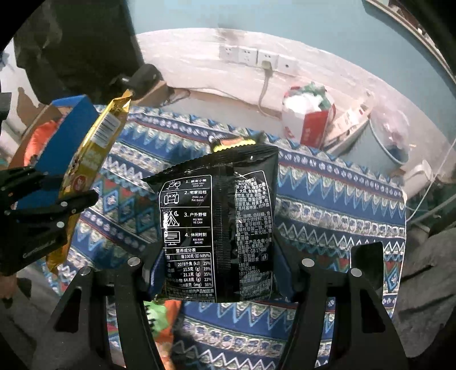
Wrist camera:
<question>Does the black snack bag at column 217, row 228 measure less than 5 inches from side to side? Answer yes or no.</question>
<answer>yes</answer>
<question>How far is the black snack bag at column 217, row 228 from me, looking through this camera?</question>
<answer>3.7 inches</answer>
